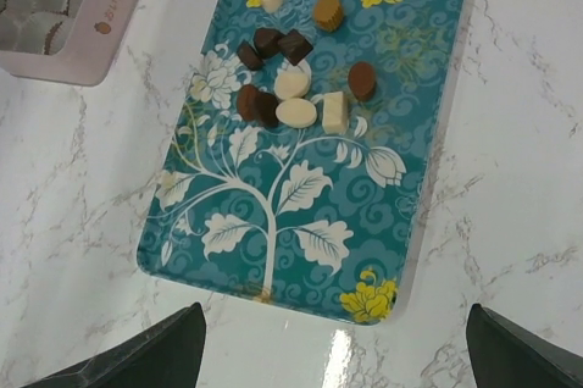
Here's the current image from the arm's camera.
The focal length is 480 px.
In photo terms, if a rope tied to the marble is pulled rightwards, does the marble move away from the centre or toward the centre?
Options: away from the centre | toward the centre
away from the centre

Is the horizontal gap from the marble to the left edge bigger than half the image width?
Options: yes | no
yes

